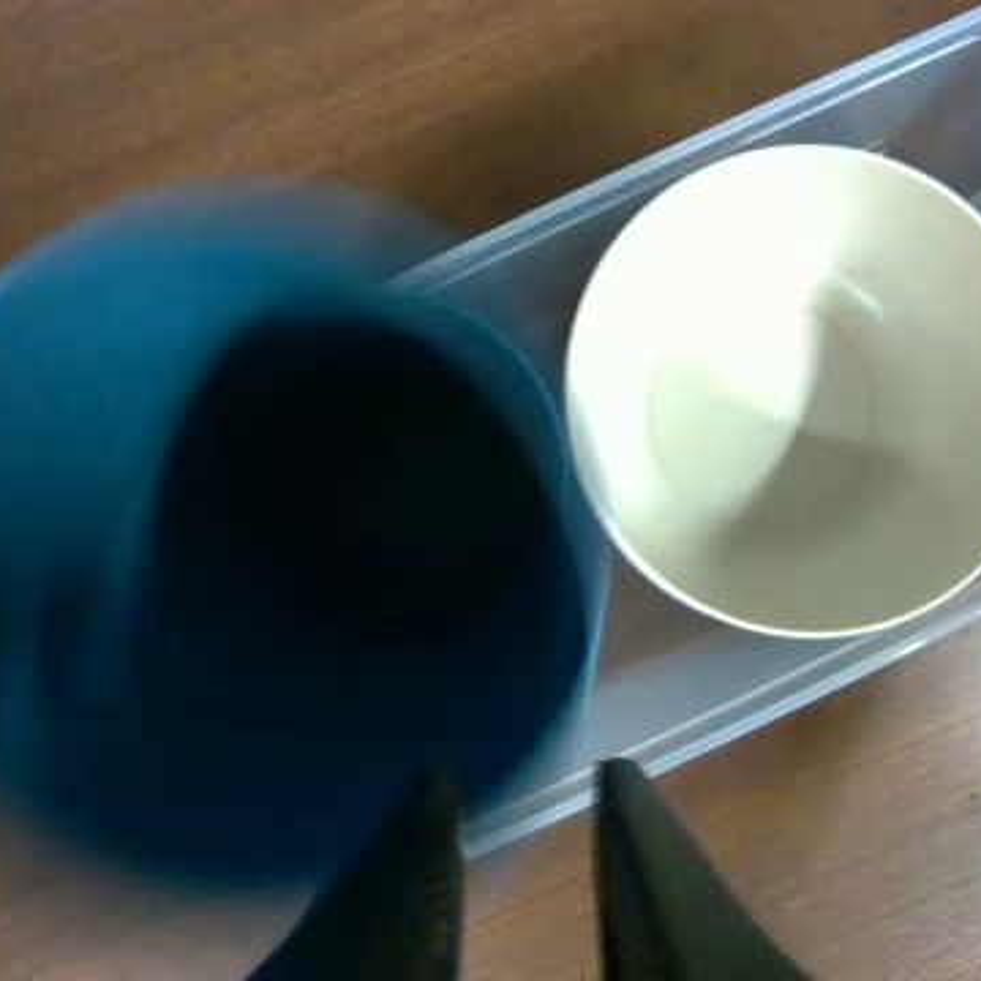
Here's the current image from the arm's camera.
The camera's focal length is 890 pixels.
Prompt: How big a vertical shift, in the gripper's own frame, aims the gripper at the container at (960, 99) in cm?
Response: 6.0 up

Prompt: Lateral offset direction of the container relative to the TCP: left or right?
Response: right

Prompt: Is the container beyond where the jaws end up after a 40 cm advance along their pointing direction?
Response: no

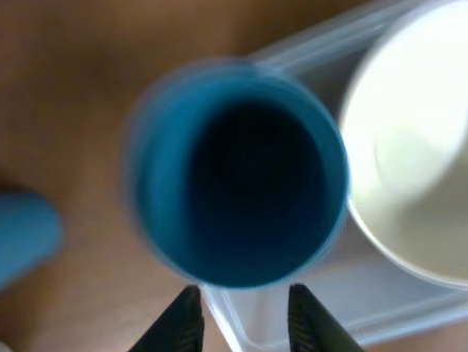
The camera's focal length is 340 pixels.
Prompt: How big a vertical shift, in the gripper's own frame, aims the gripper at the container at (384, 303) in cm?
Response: 16.6 down

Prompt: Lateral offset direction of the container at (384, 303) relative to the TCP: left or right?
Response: right

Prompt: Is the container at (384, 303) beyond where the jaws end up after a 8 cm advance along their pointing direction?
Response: yes

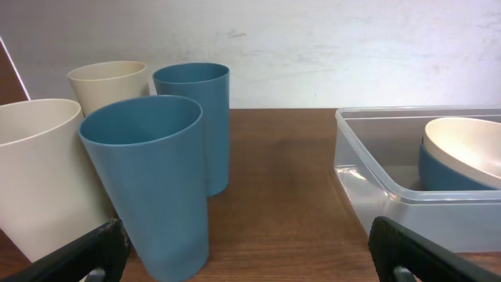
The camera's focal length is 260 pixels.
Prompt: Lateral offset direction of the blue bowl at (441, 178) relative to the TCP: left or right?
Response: right

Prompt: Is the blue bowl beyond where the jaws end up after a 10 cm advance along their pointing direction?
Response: yes

